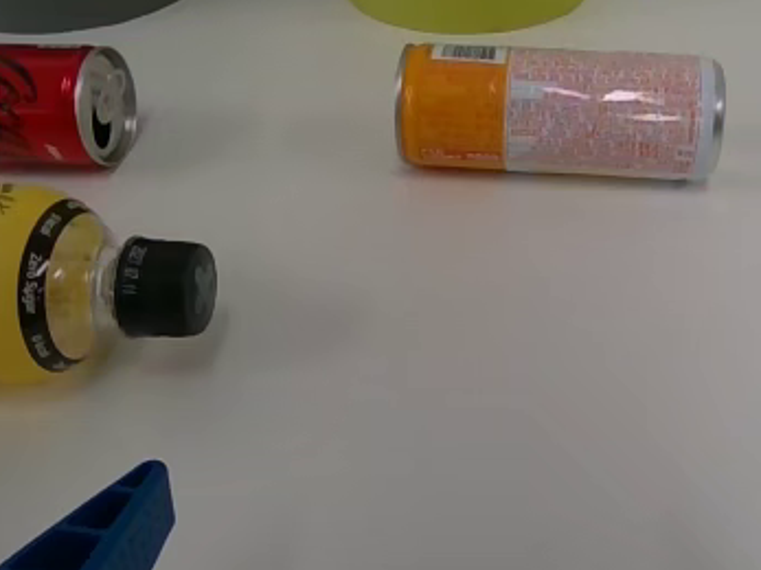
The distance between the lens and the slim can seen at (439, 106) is 0.35m.
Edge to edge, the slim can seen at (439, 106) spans 0.05m.
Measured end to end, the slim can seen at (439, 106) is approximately 0.13m.
